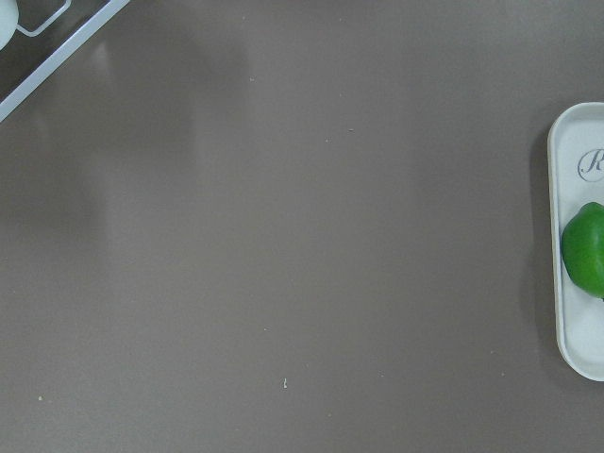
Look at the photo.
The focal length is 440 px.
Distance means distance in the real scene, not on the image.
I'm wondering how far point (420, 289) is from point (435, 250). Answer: The actual distance between point (435, 250) and point (420, 289) is close to 33 millimeters.
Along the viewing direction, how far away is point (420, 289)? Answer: Along the camera's viewing axis, point (420, 289) is 347 millimeters out.
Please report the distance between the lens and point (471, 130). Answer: The range from the camera to point (471, 130) is 356 millimeters.
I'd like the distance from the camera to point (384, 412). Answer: Relative to the camera, point (384, 412) sits at a depth of 339 millimeters.
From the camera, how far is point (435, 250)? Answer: The range from the camera to point (435, 250) is 349 millimeters.
